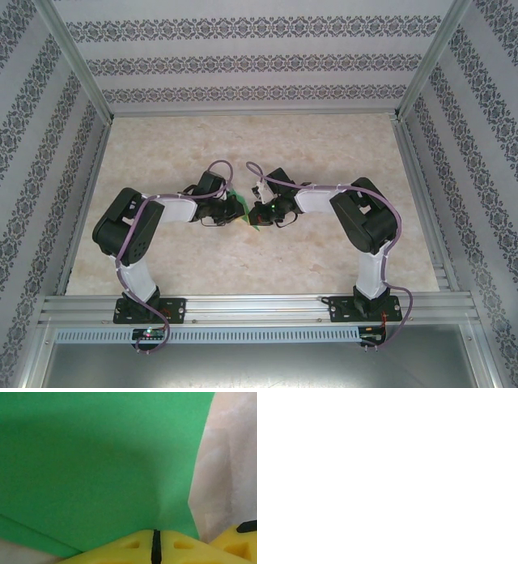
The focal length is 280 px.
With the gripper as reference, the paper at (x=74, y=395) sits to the left.
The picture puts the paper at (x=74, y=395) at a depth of 6.1 cm.
